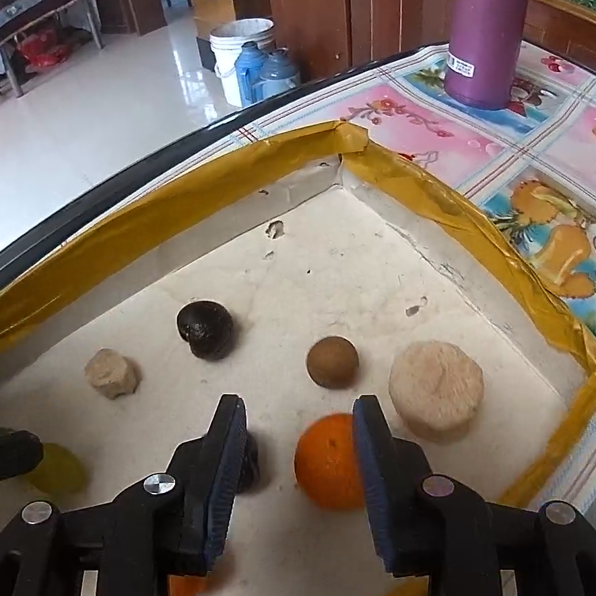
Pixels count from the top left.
distance from the orange at (331, 470) to the brown fruit at (333, 362) is roughly 4.5 cm
The physical width of the brown fruit at (333, 362) comes out to 2.2 cm.
